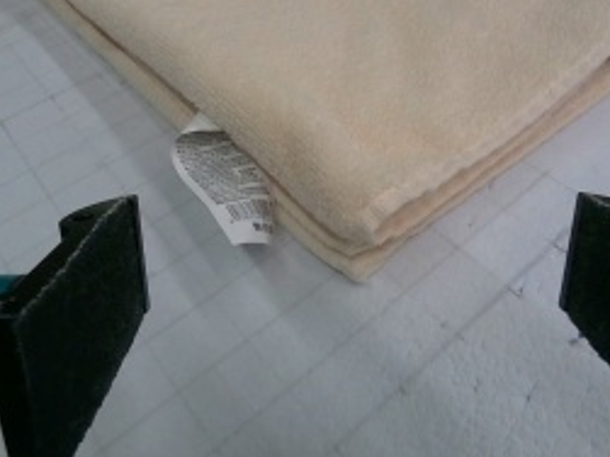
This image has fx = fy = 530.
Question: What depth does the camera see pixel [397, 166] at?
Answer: 16.1 centimeters

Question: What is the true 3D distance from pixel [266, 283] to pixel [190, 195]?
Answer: 4.7 centimeters

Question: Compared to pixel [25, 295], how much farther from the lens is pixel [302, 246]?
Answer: 10.5 centimeters

